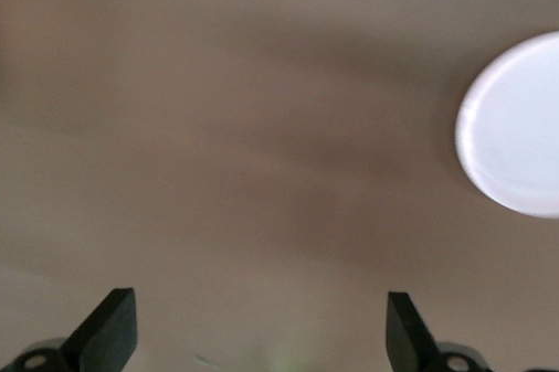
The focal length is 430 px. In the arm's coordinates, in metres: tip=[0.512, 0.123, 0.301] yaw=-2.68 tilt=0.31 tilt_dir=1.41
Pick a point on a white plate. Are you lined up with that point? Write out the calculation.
White plate: at (549, 128)
Spot straight below the gripper: (333, 99)
Gap right in the image ≈ 0.214 m
Gap up in the image ≈ -0.023 m
Image right, in the arm's axes = (cos(yaw), sin(yaw)) = (cos(-2.68), sin(-2.68)) = (-0.895, -0.445)
Image up, in the arm's axes = (-sin(yaw), cos(yaw)) = (0.445, -0.895)
Move = gap right * image right + gap up * image up = 0.214 * (-0.895, -0.445) + (-0.023) * (0.445, -0.895) = (-0.202, -0.075) m
Goal = tip + move = (0.512, 0.123) + (-0.202, -0.075) = (0.310, 0.048) m
Distance to move = sqrt((-0.202)^2 + (-0.075)^2) = 0.215 m
Lined up (within 0.02 m)? 0.215 >= 0.02, so no
